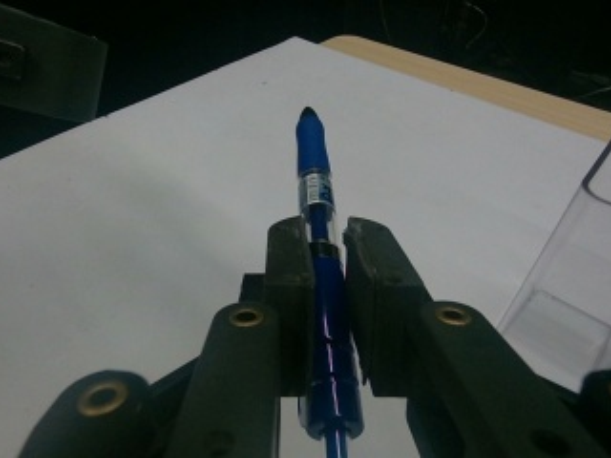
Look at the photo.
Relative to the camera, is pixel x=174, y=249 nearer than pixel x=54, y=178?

yep

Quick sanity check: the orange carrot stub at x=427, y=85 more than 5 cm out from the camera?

not in frame

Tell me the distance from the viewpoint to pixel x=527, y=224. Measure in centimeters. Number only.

26.4

